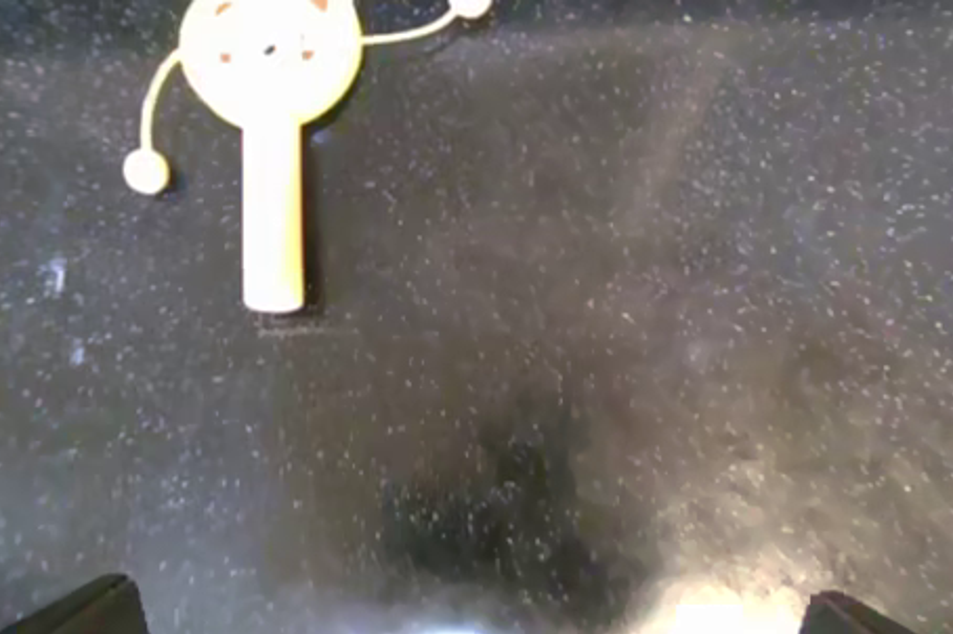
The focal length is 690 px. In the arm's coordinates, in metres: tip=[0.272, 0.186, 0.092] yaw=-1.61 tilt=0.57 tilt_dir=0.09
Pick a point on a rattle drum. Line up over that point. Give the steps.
Rattle drum: at (273, 127)
Going straight down, the gripper lands at: (499, 521)
Offset right in the picture ~ -0.062 m
Offset up in the picture ~ 0.105 m
Picture right, in the arm's axes = (cos(yaw), sin(yaw)) = (cos(-1.61), sin(-1.61)) = (-0.039, -0.999)
Picture up, in the arm's axes = (-sin(yaw), cos(yaw)) = (0.999, -0.039)
Move = offset right * picture right + offset up * picture up = -0.062 * (-0.039, -0.999) + 0.105 * (0.999, -0.039) = (0.107, 0.058) m
Goal = tip + move = (0.272, 0.186) + (0.107, 0.058) = (0.379, 0.244) m
Distance to move = sqrt(0.107**2 + 0.058**2) = 0.122 m
Lined up already (within 0.02 m)? 0.122 >= 0.02, so no
